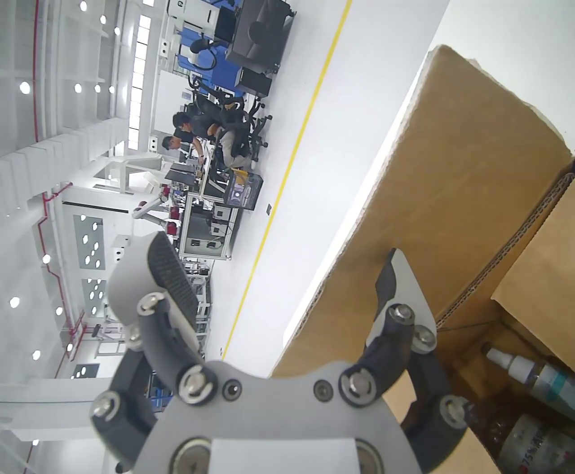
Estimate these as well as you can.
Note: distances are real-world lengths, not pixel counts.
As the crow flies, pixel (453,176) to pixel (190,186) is 343.5cm.
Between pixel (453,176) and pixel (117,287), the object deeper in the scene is pixel (453,176).
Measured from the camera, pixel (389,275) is 10.5cm away.
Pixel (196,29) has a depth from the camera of 267.6cm.
